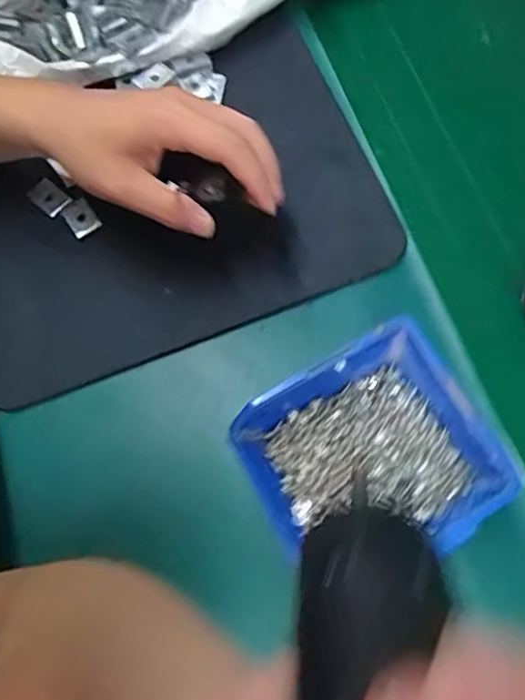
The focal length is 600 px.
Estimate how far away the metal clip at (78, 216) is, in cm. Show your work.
Opposite edges: (69, 203), (91, 234)
Physical span ~ 2.6 cm
Span in pixels = sqrt((91 - 69)**2 + (234 - 203)**2) = 38 px
Distance from the camera = focal length * physical span / span in pixels = 600 * 2.6 / 38 = 41.1 cm
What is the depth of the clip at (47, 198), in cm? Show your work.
Opposite edges: (34, 185), (63, 209)
Physical span ~ 2.7 cm
Span in pixels = sqrt((63 - 34)**2 + (209 - 185)**2) = 38 px
Distance from the camera = focal length * physical span / span in pixels = 600 * 2.7 / 38 = 42.6 cm
